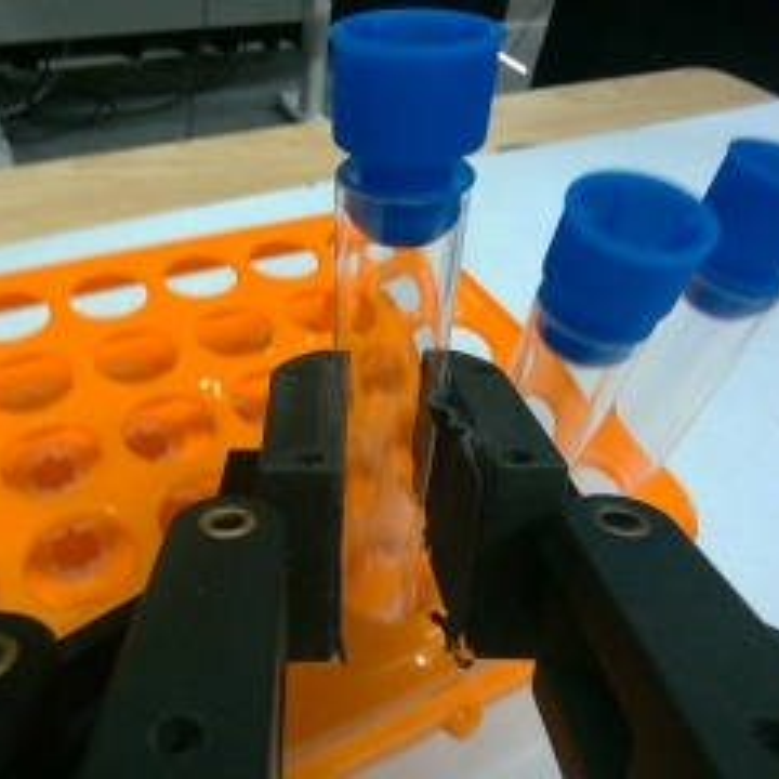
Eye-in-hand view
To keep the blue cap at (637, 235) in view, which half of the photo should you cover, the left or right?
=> left
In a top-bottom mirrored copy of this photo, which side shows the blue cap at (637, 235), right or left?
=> right
